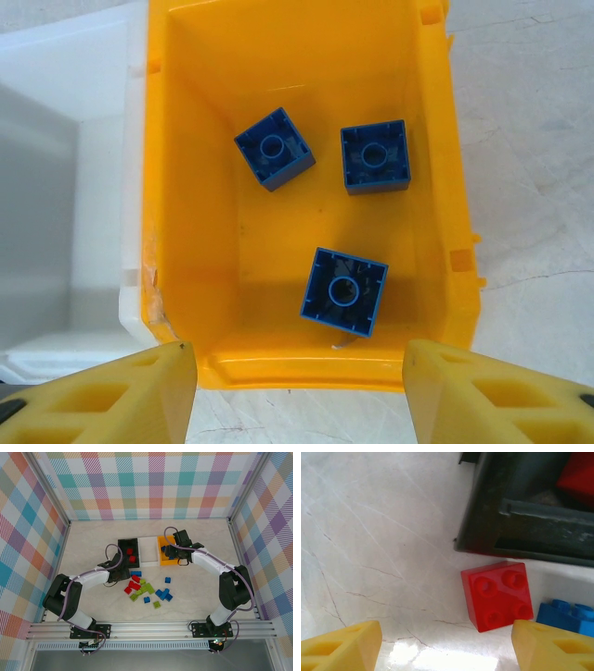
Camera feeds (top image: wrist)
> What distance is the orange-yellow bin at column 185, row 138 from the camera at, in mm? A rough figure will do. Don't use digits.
One hundred sixty-seven millimetres
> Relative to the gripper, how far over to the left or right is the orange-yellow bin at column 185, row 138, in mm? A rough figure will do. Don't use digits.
Fifty-one millimetres left
